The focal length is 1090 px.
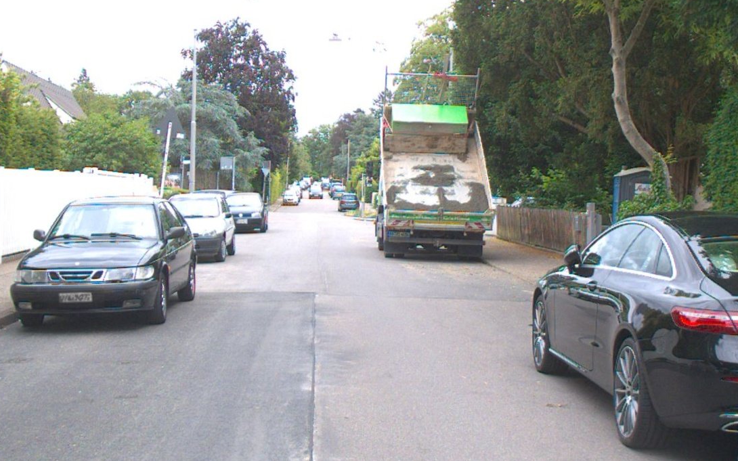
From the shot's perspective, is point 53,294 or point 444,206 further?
point 444,206

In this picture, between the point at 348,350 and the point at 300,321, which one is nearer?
the point at 348,350

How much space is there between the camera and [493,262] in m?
24.5

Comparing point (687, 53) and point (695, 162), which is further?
point (695, 162)

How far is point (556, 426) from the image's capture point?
24.9ft

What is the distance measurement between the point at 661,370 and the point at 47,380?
511 centimetres

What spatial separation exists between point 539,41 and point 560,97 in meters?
1.34

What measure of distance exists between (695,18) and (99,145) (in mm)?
26325

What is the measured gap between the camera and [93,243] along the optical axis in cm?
1280

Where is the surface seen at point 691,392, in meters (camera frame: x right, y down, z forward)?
(1.83, 0.88, 6.31)

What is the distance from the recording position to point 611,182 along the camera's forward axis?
28697mm

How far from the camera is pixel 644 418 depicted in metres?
6.88

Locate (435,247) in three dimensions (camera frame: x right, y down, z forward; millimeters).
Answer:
(1553, 375, 25999)

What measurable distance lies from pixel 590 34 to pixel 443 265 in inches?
313

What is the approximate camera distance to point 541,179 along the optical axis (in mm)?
33078

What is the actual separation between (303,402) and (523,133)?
20.9 m

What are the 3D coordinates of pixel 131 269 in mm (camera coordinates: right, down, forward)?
(-2635, 414, 12093)

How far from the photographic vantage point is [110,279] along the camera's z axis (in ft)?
39.4

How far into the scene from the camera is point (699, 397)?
6.27 meters

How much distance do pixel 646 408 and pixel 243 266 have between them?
16.0m

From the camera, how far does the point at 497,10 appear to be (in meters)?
26.5

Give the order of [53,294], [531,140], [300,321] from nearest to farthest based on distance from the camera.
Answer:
[53,294]
[300,321]
[531,140]

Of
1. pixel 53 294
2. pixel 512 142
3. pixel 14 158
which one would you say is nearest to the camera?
pixel 53 294
